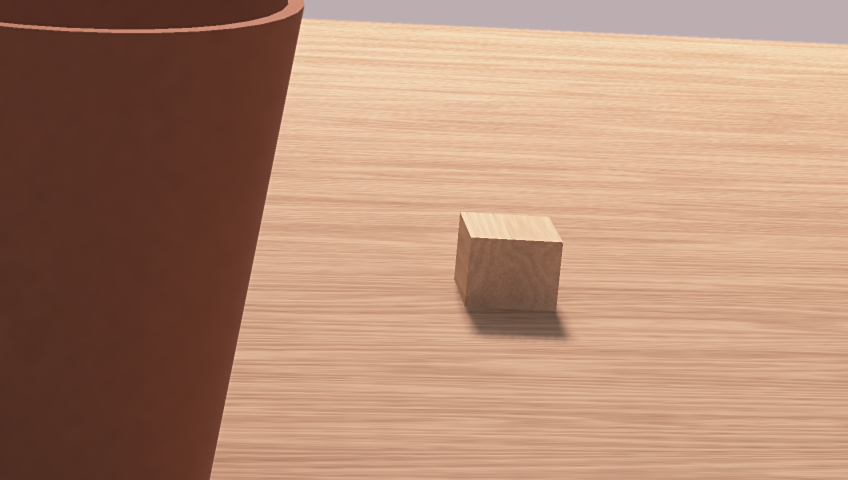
<question>Estimate the distance from the camera to the block at (508, 261).
Options: 131 centimeters | 42 centimeters | 61 centimeters | 90 centimeters</question>
<answer>61 centimeters</answer>
<question>Does point (129, 280) fall at a range of less than 60 centimeters from the camera?
Options: No | Yes</question>
<answer>Yes</answer>
<question>How far into the scene is point (150, 434), counting from the camera?
Options: 121 centimeters | 72 centimeters | 25 centimeters | 43 centimeters</question>
<answer>43 centimeters</answer>
<question>Please report the distance between the lens and point (188, 245).
Options: 41 centimeters | 64 centimeters</question>
<answer>41 centimeters</answer>
<question>Calculate the distance from point (14, 345) to the block at (508, 261).
Options: 23 centimeters | 47 centimeters</question>
<answer>23 centimeters</answer>
<question>For this image, is point (222, 432) less than 34 centimeters away from the camera?
Options: No | Yes</question>
<answer>No</answer>
<question>Tell me the distance between point (410, 141) and point (129, 280).
Options: 11 centimeters | 39 centimeters | 21 centimeters</question>
<answer>39 centimeters</answer>
